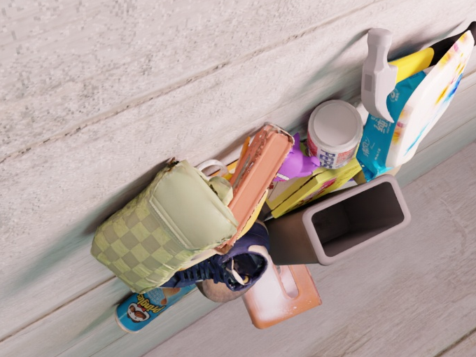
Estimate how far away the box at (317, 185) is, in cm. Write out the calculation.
Edges: (260, 214), (361, 167)
True span: about 19.5 cm
Apparent span = sqrt((361 - 260)^2 + (214 - 167)^2) = 111 px
Focal length: about 640 px
Depth = focal length * true span / apparent span = 640 * 19.5 / 111 = 112.4 cm
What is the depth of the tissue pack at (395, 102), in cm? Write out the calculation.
Edges: (416, 52), (364, 181)
True span: about 21.7 cm
Apparent span = sqrt((416 - 364)^2 + (181 - 52)^2) = 139 px
Depth = focal length * true span / apparent span = 640 * 21.7 / 139 = 99.9 cm
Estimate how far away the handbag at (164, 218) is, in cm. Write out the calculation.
Edges: (117, 277), (225, 179)
True span: about 17.7 cm
Apparent span = sqrt((225 - 117)^2 + (277 - 179)^2) = 146 px
Depth = focal length * true span / apparent span = 640 * 17.7 / 146 = 77.6 cm
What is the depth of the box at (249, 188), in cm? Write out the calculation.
Edges: (277, 126), (216, 251)
True span: about 18.0 cm
Apparent span = sqrt((277 - 216)^2 + (251 - 126)^2) = 139 px
Depth = focal length * true span / apparent span = 640 * 18.0 / 139 = 82.9 cm
